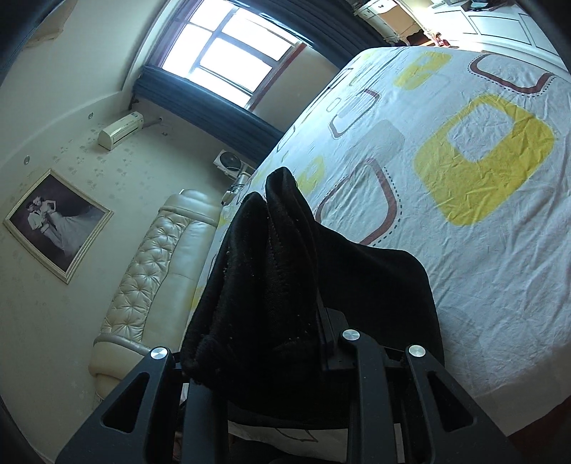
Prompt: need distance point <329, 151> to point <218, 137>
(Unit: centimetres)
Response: Roughly 271.2 centimetres

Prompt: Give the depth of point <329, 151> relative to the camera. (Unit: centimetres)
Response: Roughly 67.2 centimetres

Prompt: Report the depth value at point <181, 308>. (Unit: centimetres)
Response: Roughly 131.1 centimetres

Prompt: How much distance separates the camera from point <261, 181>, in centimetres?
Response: Roughly 135.0 centimetres

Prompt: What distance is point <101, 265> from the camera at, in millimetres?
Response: Roughly 1294 millimetres

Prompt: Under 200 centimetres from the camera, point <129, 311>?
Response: Yes

